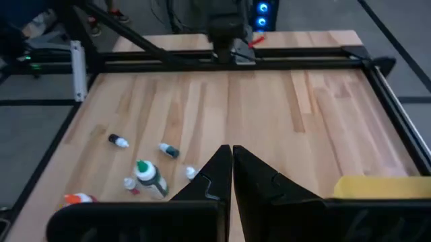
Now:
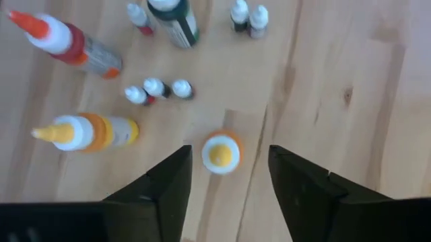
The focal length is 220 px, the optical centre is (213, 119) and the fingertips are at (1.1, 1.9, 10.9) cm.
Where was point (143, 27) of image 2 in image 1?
[132, 189]
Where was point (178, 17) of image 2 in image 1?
[154, 183]
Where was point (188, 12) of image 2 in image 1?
[160, 179]
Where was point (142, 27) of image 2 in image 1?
[132, 190]
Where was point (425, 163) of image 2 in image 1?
out of view
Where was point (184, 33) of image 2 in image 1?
[159, 190]
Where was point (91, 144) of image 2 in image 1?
out of view
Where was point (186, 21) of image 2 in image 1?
[159, 184]
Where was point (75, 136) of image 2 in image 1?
out of view
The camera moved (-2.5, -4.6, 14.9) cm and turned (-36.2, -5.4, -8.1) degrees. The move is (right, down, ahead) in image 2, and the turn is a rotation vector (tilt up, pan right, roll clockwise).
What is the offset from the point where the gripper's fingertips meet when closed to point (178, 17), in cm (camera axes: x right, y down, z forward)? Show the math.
Same point in image 1: (154, 183)
Lens distortion: small
With the camera's turn undone = (154, 183) rotated by (36.2, 5.4, 8.1) degrees = (177, 32)
Shift in y = 32 − 17 = 15 px
Pixels from centre = 32 − 119 = -87 px
Depth = (focal length × move down − pixels from centre × move ahead) / shift = (220 × (-4.6) − (-87) × 14.9) / 15 = (-1012 − (-1296.3)) / 15 = 284.3 / 15 = 19.0 cm
Right of the camera = (x − centre x) × depth / focal length = (178 − 213) × 19.0 / 220 = -3.0 cm
Down from the camera = (y − centre y) × depth / focal length = (17 − 119) × 19.0 / 220 = -8.8 cm
Offset = (right, down, depth) − fingertips = (-3.0, -8.8, 19.0) − (1.1, 1.9, 10.9) = (-4.1, -10.7, 8.1) cm
Is that point where the fingertips would close? no
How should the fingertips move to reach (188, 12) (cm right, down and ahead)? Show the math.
Same point in image 1: (160, 179)
Lens distortion: small, but the shift is too small to rely on once the turn is undone
Depth ≈ 20.0 cm
Right of the camera = (x − centre x) × depth / focal length = (188 − 213) × 20.0 / 220 = -2.3 cm
Down from the camera = (y − centre y) × depth / focal length = (12 − 119) × 20.0 / 220 = -9.7 cm
Offset = (right, down, depth) − fingertips = (-2.3, -9.7, 20.0) − (1.1, 1.9, 10.9) = (-3.4, -11.6, 9.1) cm
Is that point where the fingertips would close? no
